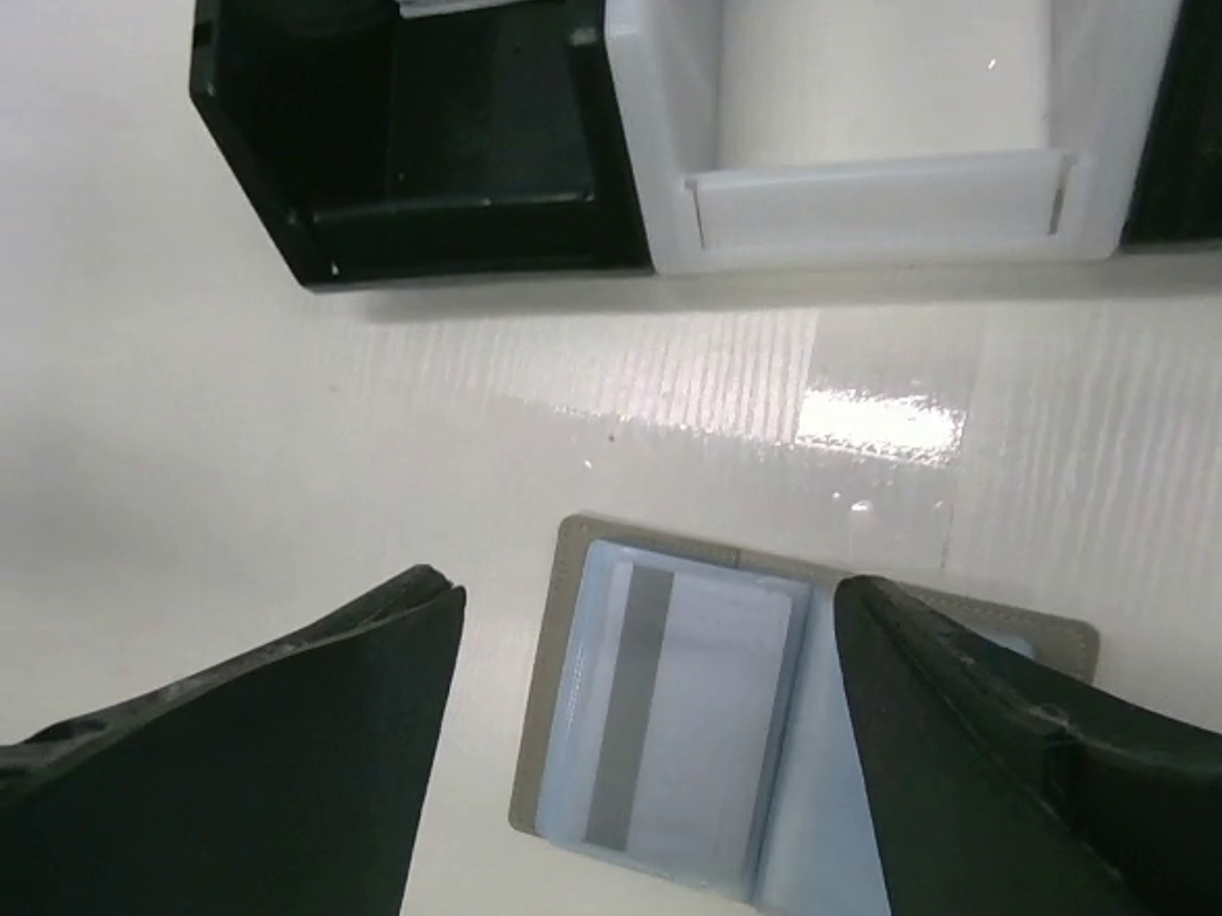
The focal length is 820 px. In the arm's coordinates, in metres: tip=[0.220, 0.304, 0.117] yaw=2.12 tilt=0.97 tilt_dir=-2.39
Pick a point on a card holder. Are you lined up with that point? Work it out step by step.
Card holder: at (538, 717)
Going straight down, the gripper lands at: (744, 576)
Offset right in the picture ≈ -0.070 m
Offset up in the picture ≈ -0.047 m
Picture right, in the arm's axes = (cos(yaw), sin(yaw)) = (cos(2.12), sin(2.12)) = (-0.522, 0.853)
Picture up, in the arm's axes = (-sin(yaw), cos(yaw)) = (-0.853, -0.522)
Move = offset right × picture right + offset up × picture up = -0.070 × (-0.522, 0.853) + (-0.047) × (-0.853, -0.522) = (0.077, -0.035) m
New position = tip + move = (0.220, 0.304) + (0.077, -0.035) = (0.297, 0.269) m
Distance to move = √(0.077² + (-0.035)²) = 0.085 m
Lined up (within 0.02 m)? 0.085 ≥ 0.02, so no
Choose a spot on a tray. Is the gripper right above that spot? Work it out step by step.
Tray: at (875, 209)
Going straight down, the gripper lands at: (744, 576)
Offset right in the picture ≈ 0.040 m
Offset up in the picture ≈ 0.096 m
Picture right, in the arm's axes = (cos(yaw), sin(yaw)) = (cos(2.12), sin(2.12)) = (-0.522, 0.853)
Picture up, in the arm's axes = (-sin(yaw), cos(yaw)) = (-0.853, -0.522)
Move = offset right × picture right + offset up × picture up = 0.040 × (-0.522, 0.853) + 0.096 × (-0.853, -0.522) = (-0.103, -0.016) m
New position = tip + move = (0.220, 0.304) + (-0.103, -0.016) = (0.117, 0.288) m
Distance to move = √((-0.103)² + (-0.016)²) = 0.104 m
Lined up (within 0.02 m)? 0.104 ≥ 0.02, so no
